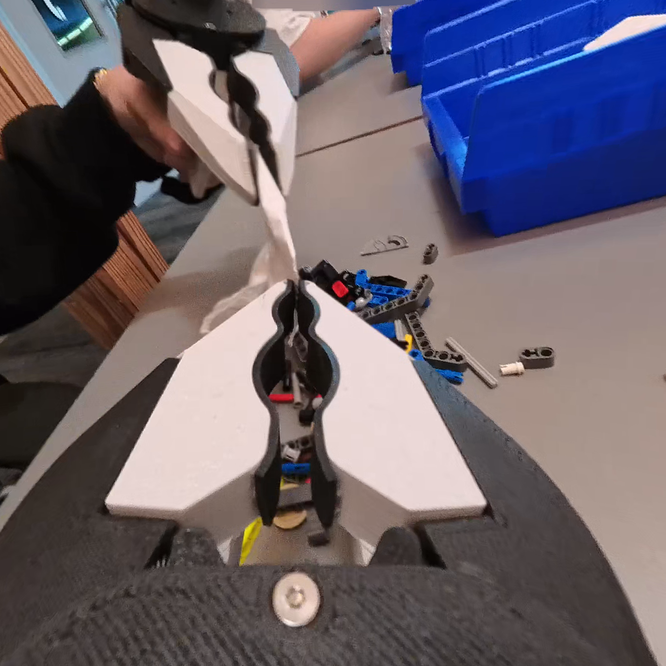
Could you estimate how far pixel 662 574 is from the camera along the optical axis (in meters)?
0.143

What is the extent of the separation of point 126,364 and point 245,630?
0.322 m

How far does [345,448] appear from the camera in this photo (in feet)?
0.245

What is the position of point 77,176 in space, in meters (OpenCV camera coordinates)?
(-0.197, -0.120, 0.285)

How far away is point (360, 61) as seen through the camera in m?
0.916

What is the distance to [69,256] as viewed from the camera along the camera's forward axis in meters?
0.329

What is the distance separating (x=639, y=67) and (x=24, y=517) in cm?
30.0

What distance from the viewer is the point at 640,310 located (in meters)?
0.216

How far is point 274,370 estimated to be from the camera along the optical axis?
4.17 inches

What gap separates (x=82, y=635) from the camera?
0.045 metres

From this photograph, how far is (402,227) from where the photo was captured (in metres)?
0.341

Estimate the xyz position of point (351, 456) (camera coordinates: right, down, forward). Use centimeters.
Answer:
(0.3, 2.2, 7.3)

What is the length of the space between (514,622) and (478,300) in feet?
0.728

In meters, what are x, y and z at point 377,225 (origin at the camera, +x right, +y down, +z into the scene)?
(0.037, -0.096, 0.357)

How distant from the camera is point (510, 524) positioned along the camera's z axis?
6.6 cm
